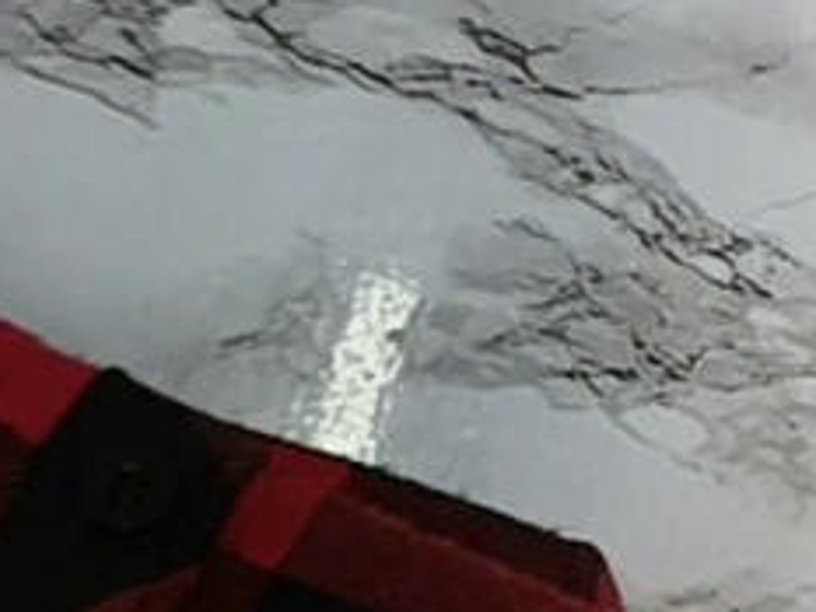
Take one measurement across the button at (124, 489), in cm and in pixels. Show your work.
Physical size: about 1.2 cm
Edges: (78, 489), (176, 489)
Apparent size = 176 - 78 = 98 px
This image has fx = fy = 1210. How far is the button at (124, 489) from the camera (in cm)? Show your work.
Depth = focal length * physical size / apparent size = 1210 * 1.2 / 98 = 14.8 cm
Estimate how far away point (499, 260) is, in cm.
19.6
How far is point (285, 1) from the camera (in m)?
0.21
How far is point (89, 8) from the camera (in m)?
0.21
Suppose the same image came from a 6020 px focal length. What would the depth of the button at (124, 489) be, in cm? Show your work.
Depth = focal length * physical size / apparent size = 6020 * 1.2 / 98 = 73.7 cm
